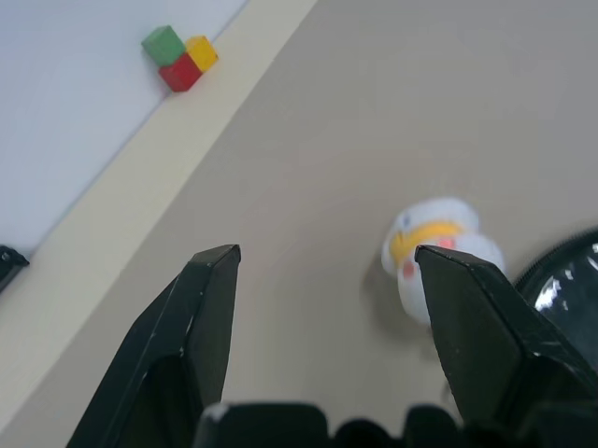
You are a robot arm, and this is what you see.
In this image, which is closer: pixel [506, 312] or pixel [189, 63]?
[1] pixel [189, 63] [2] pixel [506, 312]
[2]
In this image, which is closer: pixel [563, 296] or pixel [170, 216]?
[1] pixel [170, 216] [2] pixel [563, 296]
[2]
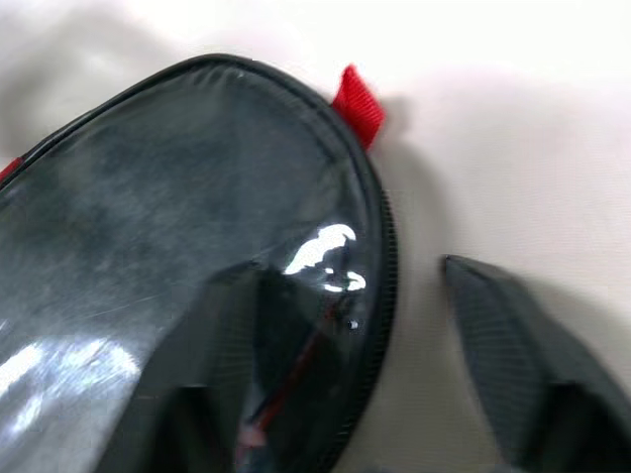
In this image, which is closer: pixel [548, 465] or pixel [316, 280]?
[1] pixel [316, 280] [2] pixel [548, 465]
[2]
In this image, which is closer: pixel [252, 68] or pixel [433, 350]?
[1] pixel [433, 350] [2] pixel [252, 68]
[1]
